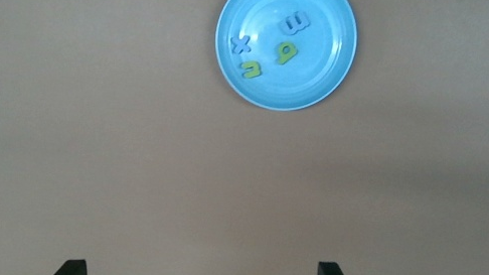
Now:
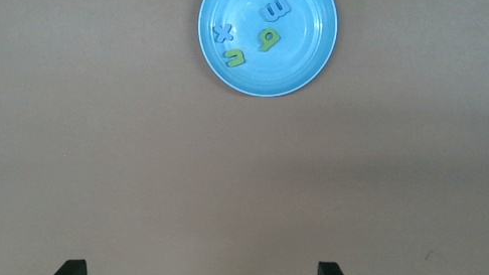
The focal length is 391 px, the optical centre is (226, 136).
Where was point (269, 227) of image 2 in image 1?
[276, 239]
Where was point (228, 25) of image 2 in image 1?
[246, 37]
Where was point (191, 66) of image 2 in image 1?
[208, 76]
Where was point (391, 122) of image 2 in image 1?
[409, 143]
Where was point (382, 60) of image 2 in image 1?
[403, 79]
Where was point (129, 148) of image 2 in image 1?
[143, 152]
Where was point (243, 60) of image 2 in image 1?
[260, 73]
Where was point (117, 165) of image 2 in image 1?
[131, 168]
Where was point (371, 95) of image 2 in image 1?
[389, 114]
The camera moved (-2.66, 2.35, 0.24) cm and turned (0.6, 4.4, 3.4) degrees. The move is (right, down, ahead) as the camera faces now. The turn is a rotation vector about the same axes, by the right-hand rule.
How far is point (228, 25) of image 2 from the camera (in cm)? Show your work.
Same point in image 1: (246, 37)
Lens distortion: small
Without the rotation = (246, 37) rotated by (-0.6, -4.4, -3.4) degrees = (210, 41)
Shift in x = 210 - 228 = -18 px
Pixels from centre = 210 - 226 = -16 px
Depth = (focal length * move right - pixels from centre * move ahead) / shift = (391 * (-2.66) - (-16) * 0.24) / (-18) = (-1040.06 - (-3.84)) / (-18) = -1036.22 / (-18) = 57.6 cm
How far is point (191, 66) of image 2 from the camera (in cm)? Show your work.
Same point in image 1: (208, 76)
Lens distortion: small
Without the rotation = (208, 76) rotated by (-0.6, -4.4, -3.4) degrees = (174, 82)
Shift in x = 174 - 191 = -17 px
Pixels from centre = 174 - 226 = -52 px
Depth = (focal length * move right - pixels from centre * move ahead) / shift = (391 * (-2.66) - (-52) * 0.24) / (-17) = (-1040.06 - (-12.48)) / (-17) = -1027.58 / (-17) = 60.4 cm
